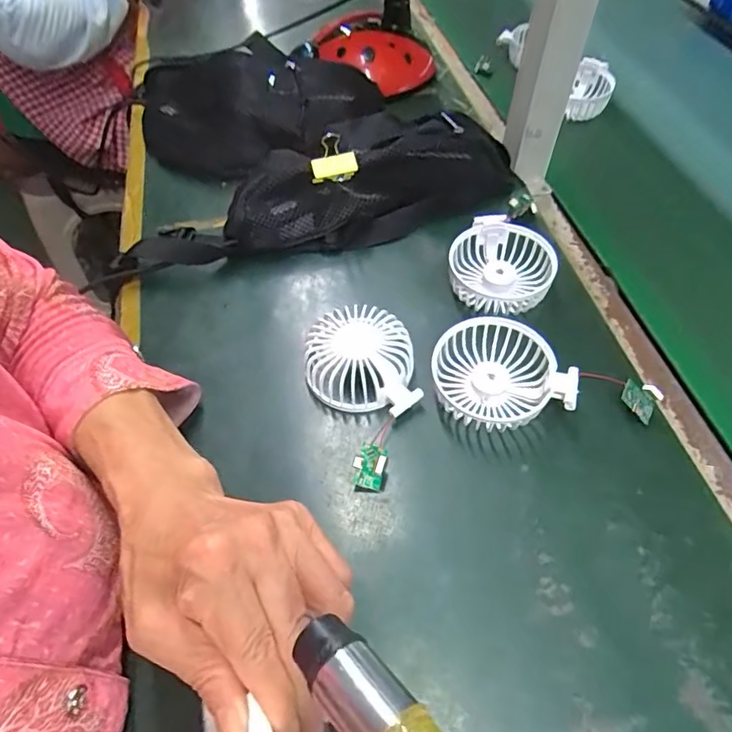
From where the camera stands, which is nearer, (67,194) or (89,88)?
(89,88)

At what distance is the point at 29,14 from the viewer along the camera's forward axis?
0.70m

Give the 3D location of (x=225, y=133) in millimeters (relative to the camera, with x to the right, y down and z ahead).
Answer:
(-150, -247, 560)

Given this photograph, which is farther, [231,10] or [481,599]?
[231,10]

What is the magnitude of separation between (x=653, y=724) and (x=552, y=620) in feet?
0.22

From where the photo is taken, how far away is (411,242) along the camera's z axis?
51.2 cm

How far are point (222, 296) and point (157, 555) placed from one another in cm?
29.4

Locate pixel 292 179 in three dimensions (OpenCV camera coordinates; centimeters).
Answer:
(-6.9, -17.5, 49.3)

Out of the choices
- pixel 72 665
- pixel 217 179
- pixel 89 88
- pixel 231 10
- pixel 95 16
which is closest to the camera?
pixel 72 665

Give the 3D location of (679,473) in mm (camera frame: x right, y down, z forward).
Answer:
(219, 75, 368)

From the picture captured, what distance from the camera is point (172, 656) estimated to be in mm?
221

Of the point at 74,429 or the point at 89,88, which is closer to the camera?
the point at 74,429

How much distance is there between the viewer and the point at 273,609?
0.737ft

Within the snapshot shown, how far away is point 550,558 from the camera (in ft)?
1.12

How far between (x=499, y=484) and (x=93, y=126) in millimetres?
871

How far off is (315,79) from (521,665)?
57.5 centimetres

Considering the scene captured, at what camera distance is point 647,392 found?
0.38m

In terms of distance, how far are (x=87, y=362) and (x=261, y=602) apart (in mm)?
192

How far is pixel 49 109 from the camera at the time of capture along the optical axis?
844mm

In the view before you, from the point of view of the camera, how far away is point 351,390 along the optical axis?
405 mm

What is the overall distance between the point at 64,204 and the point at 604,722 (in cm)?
118.1

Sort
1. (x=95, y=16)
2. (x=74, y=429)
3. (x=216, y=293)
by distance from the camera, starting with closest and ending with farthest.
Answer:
(x=74, y=429), (x=216, y=293), (x=95, y=16)

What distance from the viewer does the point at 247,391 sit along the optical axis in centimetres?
42.1
